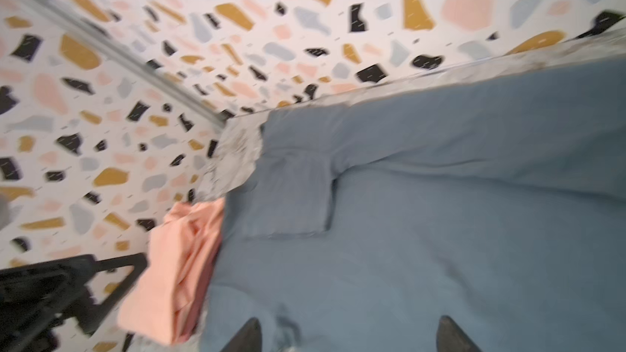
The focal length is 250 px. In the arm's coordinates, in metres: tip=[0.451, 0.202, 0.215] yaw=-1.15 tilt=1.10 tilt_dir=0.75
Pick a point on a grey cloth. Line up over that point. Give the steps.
Grey cloth: pixel (517, 208)
Where the gripper would land: (459, 338)
Gap right in the image ~ 0.078 m
Gap up in the image ~ 0.102 m
Image right, in the arm's axes = (cos(yaw), sin(yaw)) = (cos(-1.15), sin(-1.15)) = (0.408, -0.913)
Image up, in the arm's axes = (-sin(yaw), cos(yaw)) = (0.913, 0.408)
Move = gap right * image right + gap up * image up = 0.078 * (0.408, -0.913) + 0.102 * (0.913, 0.408) = (0.125, -0.030) m
Target = tip + move = (0.451, 0.202) + (0.125, -0.030) = (0.576, 0.172) m
Distance to move = sqrt(0.125**2 + (-0.030)**2) = 0.129 m
Lined up before moving (within 0.02 m)? 0.129 >= 0.02, so no
